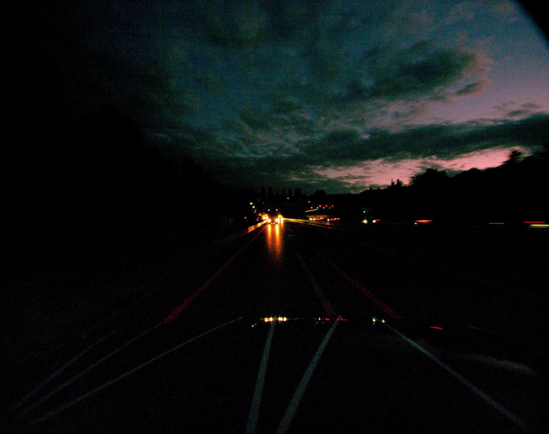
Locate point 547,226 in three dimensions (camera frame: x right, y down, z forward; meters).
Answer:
(28.53, 0.72, 20.23)

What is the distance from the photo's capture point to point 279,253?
348 inches

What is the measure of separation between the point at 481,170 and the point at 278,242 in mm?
62846

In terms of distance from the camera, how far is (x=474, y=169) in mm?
47739

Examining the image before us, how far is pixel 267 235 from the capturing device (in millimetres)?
17423

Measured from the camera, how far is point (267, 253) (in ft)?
29.0

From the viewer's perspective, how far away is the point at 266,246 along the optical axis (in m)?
11.2

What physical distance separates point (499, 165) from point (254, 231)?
170ft

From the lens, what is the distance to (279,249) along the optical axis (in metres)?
9.80

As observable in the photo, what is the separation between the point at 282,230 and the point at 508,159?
49.1m

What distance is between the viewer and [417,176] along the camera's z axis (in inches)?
2673

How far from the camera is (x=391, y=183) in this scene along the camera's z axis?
71349 mm

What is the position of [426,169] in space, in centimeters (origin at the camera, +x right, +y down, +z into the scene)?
(4628, -1524, 5897)

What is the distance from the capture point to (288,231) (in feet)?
68.1

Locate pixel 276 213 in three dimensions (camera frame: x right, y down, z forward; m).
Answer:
(0.10, -1.48, 46.62)
